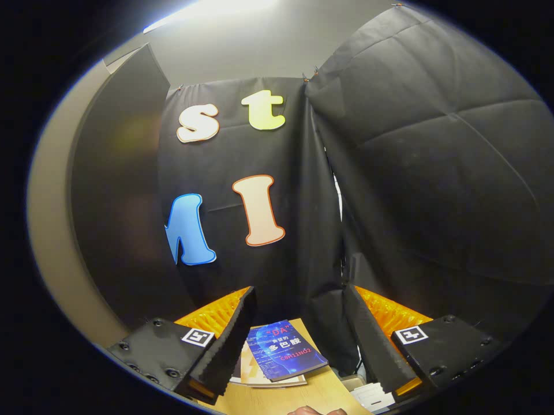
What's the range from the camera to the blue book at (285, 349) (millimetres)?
380 mm.
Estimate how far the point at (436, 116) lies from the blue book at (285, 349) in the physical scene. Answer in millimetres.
756 mm.
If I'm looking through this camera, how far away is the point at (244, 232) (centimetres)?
74.7 cm.
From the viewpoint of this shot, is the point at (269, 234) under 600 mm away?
Nope.
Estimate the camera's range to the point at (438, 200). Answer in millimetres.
275 mm.
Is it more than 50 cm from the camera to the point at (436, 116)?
Nope.
